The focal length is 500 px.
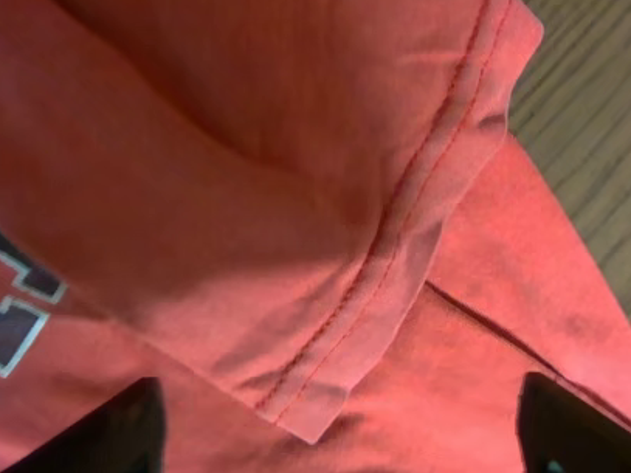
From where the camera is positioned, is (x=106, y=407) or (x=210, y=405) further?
(x=210, y=405)

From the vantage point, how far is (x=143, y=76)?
11.3cm

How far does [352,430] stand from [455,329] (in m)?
0.040

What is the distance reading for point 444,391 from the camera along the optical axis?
0.464 feet

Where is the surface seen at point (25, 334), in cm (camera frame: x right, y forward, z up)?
(-6.7, 12.0, -2.3)

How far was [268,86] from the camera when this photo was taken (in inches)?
4.67

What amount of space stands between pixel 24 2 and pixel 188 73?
3.5cm

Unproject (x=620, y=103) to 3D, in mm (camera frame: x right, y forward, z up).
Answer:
(88, 139, 38)

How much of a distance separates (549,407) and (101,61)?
0.111 metres

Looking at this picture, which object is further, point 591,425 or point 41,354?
point 41,354

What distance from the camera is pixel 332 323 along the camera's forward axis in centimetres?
13.0

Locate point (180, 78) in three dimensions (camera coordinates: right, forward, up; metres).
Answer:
(-0.031, 0.115, 0.036)

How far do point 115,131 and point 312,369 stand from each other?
0.075 m

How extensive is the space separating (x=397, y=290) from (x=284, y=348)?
0.108 ft

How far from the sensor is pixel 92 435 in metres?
0.073

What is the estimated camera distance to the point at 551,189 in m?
0.138

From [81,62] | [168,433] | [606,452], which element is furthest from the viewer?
[168,433]

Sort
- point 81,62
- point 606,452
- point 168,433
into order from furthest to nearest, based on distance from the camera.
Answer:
point 168,433 → point 81,62 → point 606,452

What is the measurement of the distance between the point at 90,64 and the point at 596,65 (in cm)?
13.0

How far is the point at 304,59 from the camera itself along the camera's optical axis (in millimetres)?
119

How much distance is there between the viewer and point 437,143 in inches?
4.92

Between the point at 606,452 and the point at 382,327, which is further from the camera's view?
the point at 382,327

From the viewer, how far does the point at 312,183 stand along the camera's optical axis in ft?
0.403
